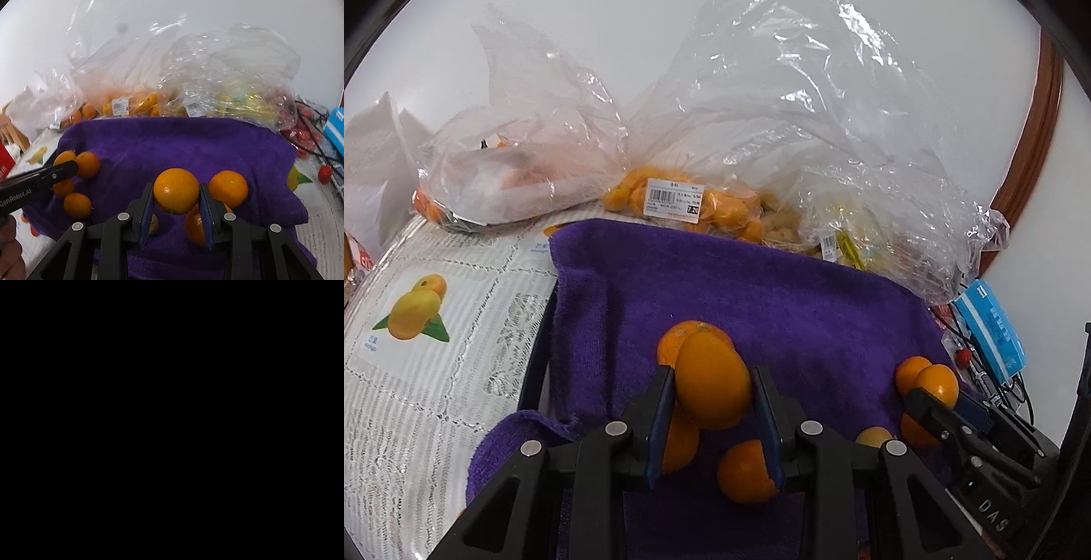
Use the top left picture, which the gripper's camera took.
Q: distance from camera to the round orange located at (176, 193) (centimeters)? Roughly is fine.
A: Maybe 10 cm.
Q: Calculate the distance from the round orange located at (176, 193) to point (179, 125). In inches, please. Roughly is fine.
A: It comes to 6 in.
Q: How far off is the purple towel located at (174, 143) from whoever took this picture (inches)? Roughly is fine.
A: 9 in from the camera.
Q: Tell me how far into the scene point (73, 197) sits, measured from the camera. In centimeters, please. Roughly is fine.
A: I'd say 14 cm.
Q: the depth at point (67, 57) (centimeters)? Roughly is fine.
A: Roughly 38 cm from the viewpoint.
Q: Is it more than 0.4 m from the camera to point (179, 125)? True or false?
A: False
